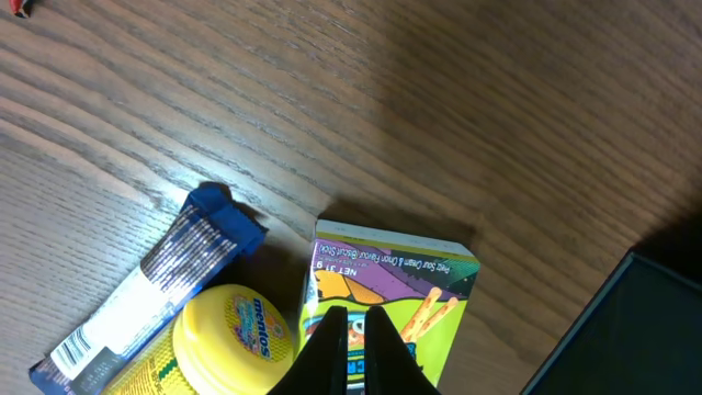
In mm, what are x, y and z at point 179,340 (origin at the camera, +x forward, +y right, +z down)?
(143, -71, 58)

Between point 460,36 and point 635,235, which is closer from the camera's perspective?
point 460,36

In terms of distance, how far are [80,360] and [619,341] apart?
0.28 meters

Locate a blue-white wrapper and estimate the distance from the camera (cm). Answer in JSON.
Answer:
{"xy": [154, 291], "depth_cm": 16.2}

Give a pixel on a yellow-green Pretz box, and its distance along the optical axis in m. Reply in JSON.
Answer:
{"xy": [391, 296], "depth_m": 0.167}

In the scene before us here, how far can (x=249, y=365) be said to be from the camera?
145 millimetres

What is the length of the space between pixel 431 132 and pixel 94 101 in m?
0.15

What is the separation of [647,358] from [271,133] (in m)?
0.21

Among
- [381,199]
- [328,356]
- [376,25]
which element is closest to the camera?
[328,356]

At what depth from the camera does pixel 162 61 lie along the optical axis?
0.511 feet

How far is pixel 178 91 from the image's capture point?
0.524ft

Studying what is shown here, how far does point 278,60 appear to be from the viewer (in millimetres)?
159

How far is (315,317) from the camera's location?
6.51 inches

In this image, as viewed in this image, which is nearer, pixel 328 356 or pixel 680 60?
pixel 328 356

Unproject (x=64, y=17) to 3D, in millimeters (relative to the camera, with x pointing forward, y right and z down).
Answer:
(148, -122, -76)

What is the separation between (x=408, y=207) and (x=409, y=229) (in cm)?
1.2

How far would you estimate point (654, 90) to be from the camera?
17.4 cm

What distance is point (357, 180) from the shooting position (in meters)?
0.18

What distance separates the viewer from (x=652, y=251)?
201 mm
